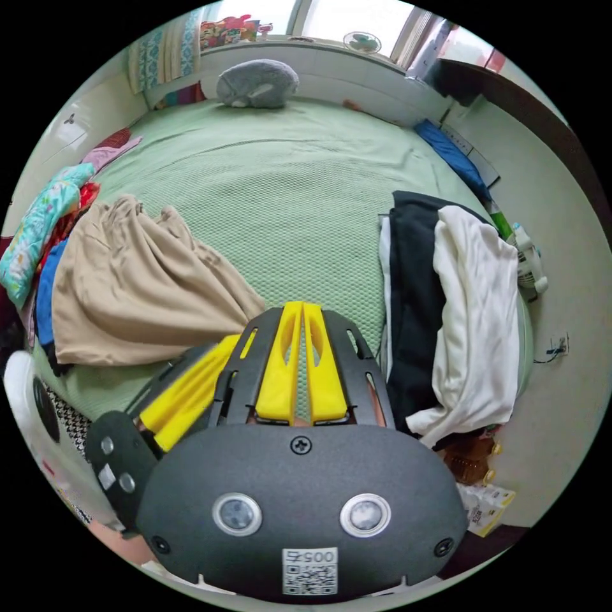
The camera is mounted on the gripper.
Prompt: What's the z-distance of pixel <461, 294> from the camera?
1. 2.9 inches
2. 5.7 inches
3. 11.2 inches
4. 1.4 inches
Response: 2

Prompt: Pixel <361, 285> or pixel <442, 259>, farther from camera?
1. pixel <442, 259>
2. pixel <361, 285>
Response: 2

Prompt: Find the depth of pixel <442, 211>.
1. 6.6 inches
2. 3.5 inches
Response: 1

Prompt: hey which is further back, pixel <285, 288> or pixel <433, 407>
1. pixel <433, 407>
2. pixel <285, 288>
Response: 2

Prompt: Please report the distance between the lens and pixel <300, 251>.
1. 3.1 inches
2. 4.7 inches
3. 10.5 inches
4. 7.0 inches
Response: 3

